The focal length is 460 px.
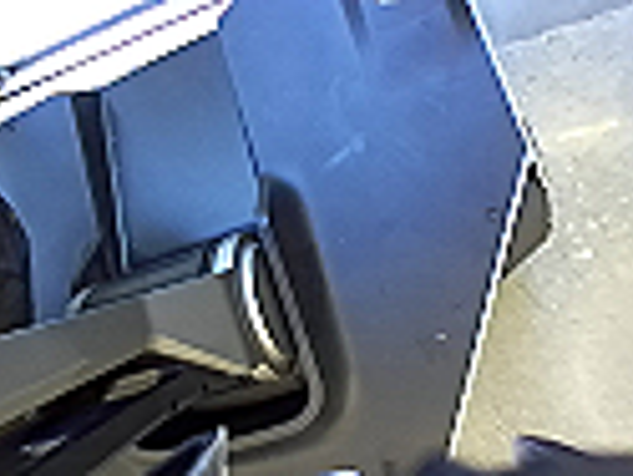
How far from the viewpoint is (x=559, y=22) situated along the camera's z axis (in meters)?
0.63

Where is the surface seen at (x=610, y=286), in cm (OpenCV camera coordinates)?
(40.3, 6.6, 63.6)

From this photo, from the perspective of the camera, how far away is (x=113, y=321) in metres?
0.25

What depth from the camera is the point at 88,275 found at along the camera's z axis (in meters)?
0.51

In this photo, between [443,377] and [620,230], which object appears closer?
[443,377]

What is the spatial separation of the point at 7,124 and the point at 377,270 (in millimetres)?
522

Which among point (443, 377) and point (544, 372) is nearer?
point (443, 377)

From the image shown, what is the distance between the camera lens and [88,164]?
54.1 cm

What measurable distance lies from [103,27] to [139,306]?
2.194 feet

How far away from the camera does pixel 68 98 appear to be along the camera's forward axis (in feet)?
1.81

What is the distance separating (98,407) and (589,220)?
63.3 cm

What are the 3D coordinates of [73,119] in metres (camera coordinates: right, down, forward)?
(-0.299, -0.147, 0.556)

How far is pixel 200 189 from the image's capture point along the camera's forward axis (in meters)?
0.51

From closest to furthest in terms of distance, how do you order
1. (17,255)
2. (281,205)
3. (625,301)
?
1. (17,255)
2. (281,205)
3. (625,301)

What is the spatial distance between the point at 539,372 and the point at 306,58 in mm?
540

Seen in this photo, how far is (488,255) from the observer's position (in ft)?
1.23

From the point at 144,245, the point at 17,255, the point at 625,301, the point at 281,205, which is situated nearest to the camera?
the point at 17,255

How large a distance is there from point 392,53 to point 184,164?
256 millimetres

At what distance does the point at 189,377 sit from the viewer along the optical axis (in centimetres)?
29.8

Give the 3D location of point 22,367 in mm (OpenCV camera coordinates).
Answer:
(-122, 54, 188)

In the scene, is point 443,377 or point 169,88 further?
point 169,88

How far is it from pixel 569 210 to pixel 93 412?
627 millimetres

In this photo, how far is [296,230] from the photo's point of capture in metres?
0.42
